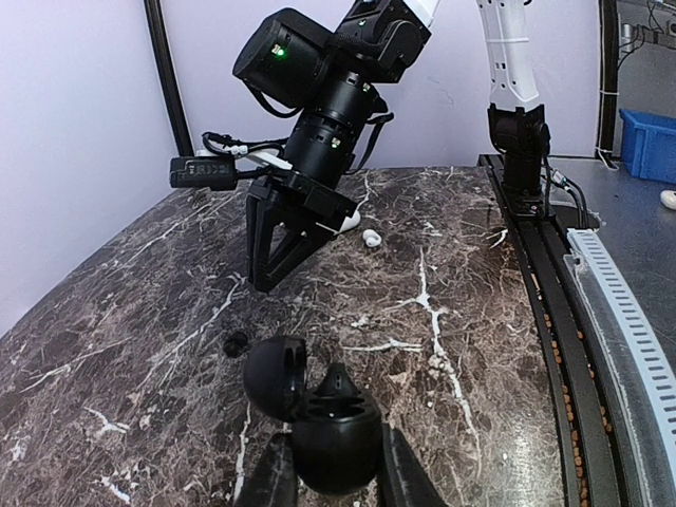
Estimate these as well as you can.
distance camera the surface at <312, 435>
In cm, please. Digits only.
7.7
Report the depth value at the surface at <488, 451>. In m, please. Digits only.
0.208
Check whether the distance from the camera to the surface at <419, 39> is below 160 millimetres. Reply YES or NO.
NO.
